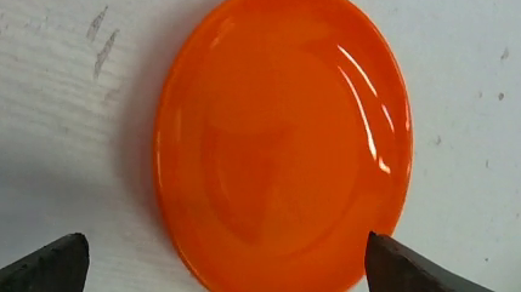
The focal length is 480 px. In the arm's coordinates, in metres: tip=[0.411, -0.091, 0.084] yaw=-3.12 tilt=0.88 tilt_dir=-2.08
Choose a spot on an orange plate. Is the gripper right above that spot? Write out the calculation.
Orange plate: pixel (283, 146)
Where the gripper would land: (148, 232)
Error right in the image ≈ 0.067 m
Error up in the image ≈ 0.037 m
Image right, in the arm's axes = (cos(yaw), sin(yaw)) = (cos(-3.12), sin(-3.12)) = (-1.000, -0.022)
Image up, in the arm's axes = (-sin(yaw), cos(yaw)) = (0.022, -1.000)
Move = error right × image right + error up × image up = 0.067 × (-1.000, -0.022) + 0.037 × (0.022, -1.000) = (-0.066, -0.038) m
Goal = tip + move = (0.411, -0.091) + (-0.066, -0.038) = (0.345, -0.129) m
Distance to move = √((-0.066)² + (-0.038)²) = 0.076 m
Lined up (within 0.02 m)? 0.076 ≥ 0.02, so no
